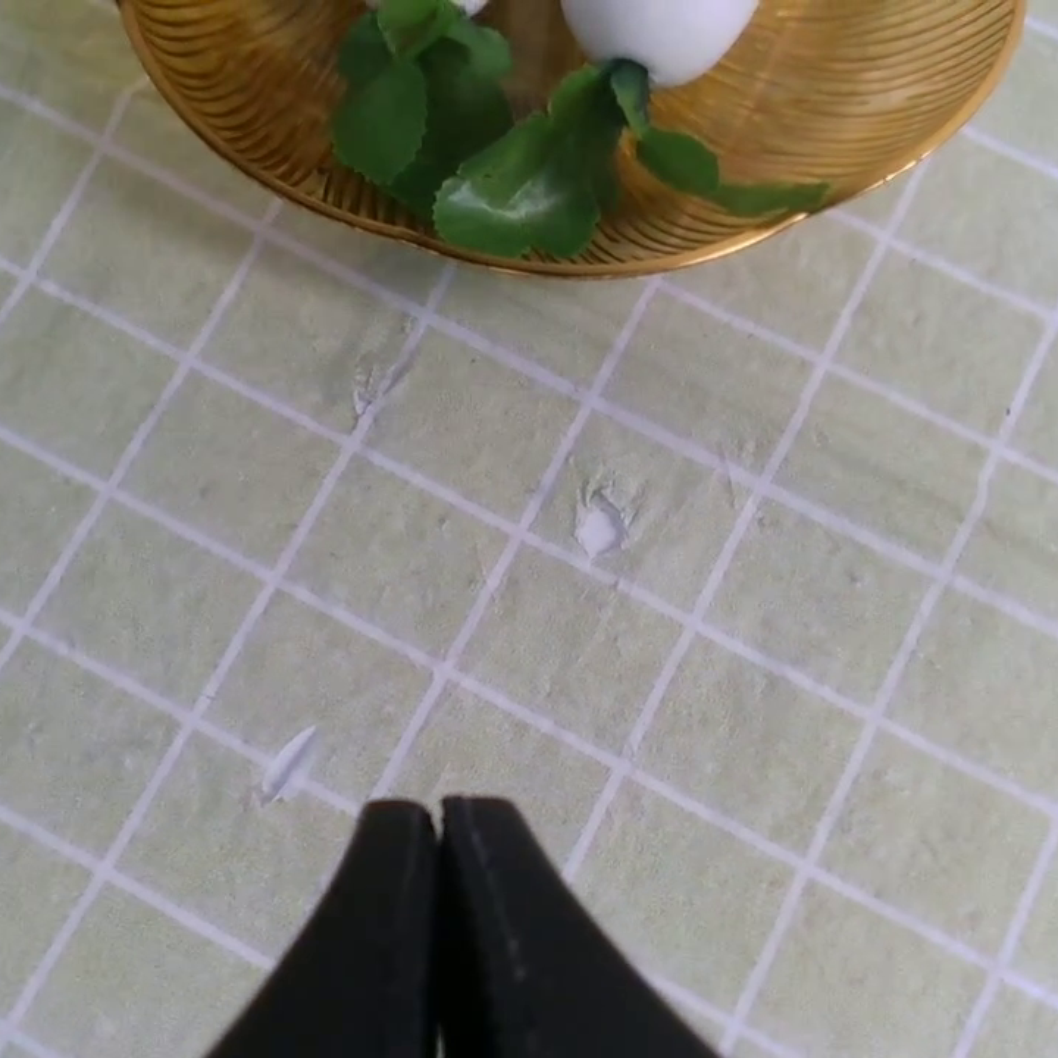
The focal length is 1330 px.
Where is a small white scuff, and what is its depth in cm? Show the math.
Location: (290, 761)
Edge pixels: (259, 798), (315, 737)
Apparent span = sqrt((315 - 259)^2 + (798 - 737)^2) = 83 px
Real span ≈ 1.9 cm
Depth = focal length * real span / apparent span = 1330 * 1.9 / 83 = 30.4 cm
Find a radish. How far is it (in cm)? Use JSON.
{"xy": [676, 46], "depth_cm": 33.1}
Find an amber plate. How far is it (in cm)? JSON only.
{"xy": [853, 78], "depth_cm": 35.3}
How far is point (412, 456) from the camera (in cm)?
33.9
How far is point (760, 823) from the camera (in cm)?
31.7
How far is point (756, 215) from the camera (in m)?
0.32
